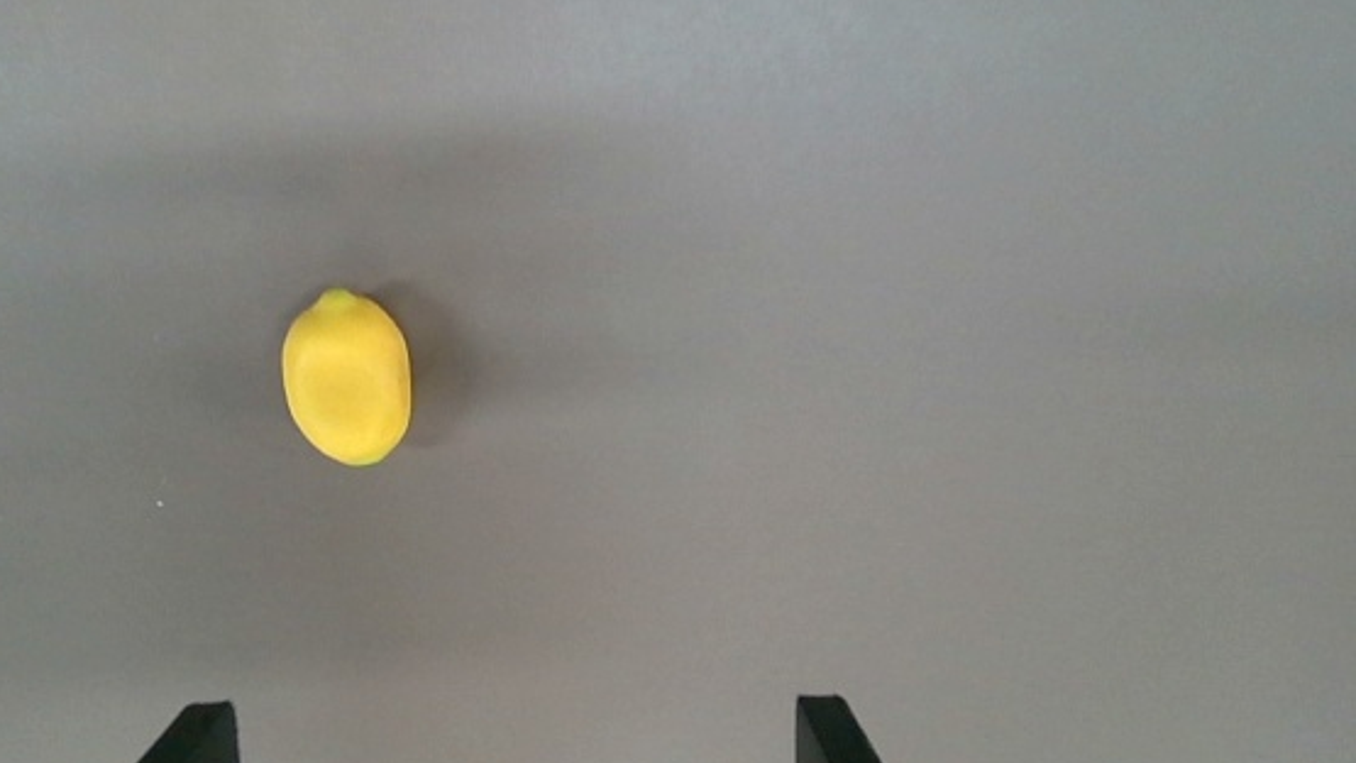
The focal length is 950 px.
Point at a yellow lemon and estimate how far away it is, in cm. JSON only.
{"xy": [343, 355], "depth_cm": 44.8}
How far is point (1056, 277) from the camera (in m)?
0.493
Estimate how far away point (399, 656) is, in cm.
56.3
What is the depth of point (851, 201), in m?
0.482
